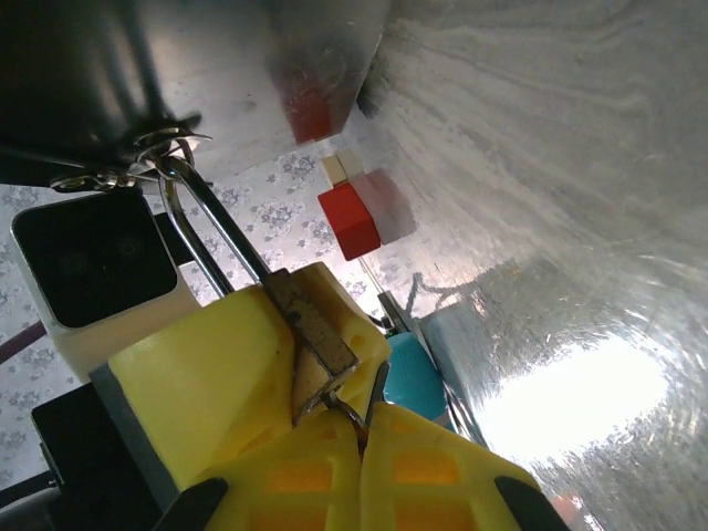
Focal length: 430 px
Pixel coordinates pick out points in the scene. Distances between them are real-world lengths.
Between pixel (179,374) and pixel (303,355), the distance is 0.024 meters.
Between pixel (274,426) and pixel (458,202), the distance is 0.074 meters.
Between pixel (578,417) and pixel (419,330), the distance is 0.247 meters.
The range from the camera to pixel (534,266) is 0.089 meters.
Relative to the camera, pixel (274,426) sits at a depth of 0.089 meters.
